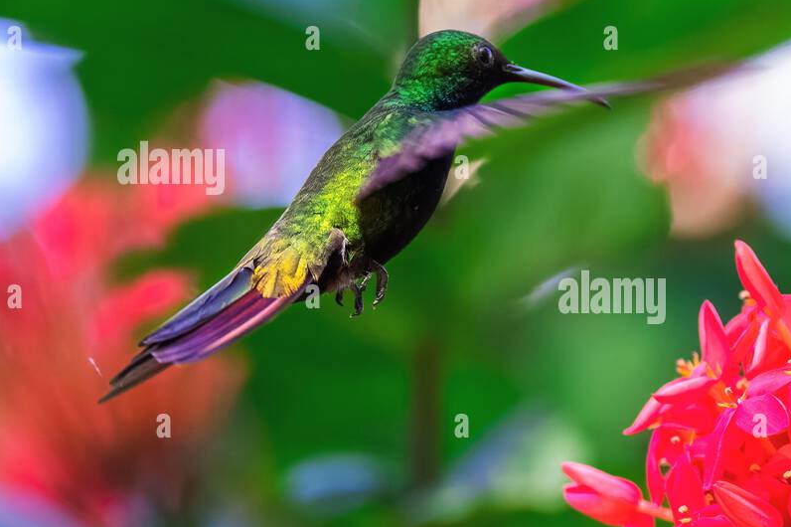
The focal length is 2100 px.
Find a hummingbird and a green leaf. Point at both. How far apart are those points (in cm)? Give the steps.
Hummingbird: pixel (361, 197), depth ≈ 32.4 cm
Green leaf: pixel (691, 18), depth ≈ 35.6 cm
Offset in the image plane ≈ 6.2 cm
Depth offset = 35.6 - 32.4 = 3.2 cm
Total distance = √(offset in the image plane² + depth offset²) = √(6.2² + 3.2²) = 7.0 cm
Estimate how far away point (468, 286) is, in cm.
37.0
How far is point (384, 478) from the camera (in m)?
0.391
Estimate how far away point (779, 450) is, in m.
0.269
